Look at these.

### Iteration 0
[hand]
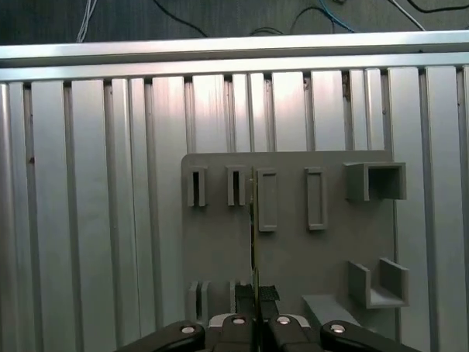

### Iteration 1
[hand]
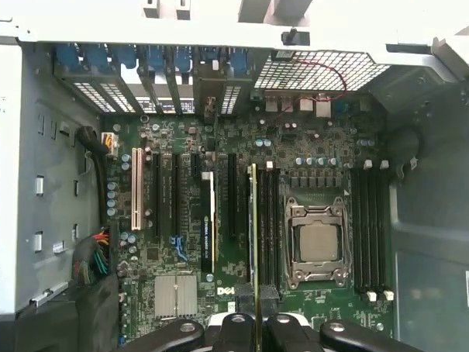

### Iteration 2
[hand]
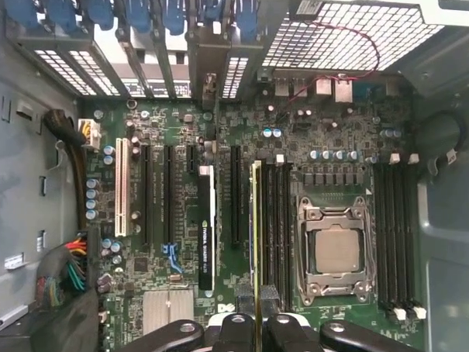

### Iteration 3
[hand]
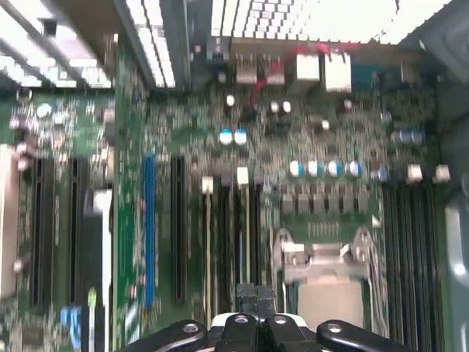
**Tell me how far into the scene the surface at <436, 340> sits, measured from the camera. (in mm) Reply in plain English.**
I'd estimate 205 mm.

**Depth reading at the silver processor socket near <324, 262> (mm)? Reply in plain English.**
Maybe 198 mm.

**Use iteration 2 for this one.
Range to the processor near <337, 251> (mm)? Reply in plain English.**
Roughly 290 mm.

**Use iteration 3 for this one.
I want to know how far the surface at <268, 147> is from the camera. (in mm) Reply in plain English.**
Approximately 207 mm.

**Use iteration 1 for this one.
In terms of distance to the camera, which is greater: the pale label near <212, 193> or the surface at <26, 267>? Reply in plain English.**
I think the pale label near <212, 193>.

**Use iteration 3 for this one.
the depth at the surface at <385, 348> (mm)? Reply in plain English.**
91 mm from the camera.

